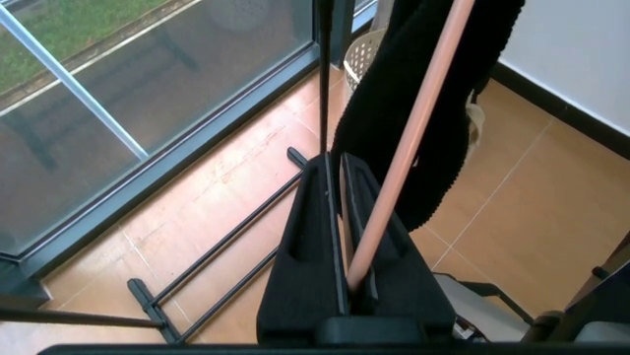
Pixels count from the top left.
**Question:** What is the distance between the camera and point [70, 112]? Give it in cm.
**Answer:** 89.5 centimetres

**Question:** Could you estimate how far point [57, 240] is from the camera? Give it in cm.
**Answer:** 112.3 centimetres

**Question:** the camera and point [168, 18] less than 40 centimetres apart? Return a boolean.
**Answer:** False

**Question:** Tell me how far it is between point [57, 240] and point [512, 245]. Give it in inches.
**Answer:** 63.4 inches

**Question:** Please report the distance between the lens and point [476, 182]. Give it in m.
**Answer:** 1.224 metres

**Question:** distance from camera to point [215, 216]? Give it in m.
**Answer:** 1.201 metres

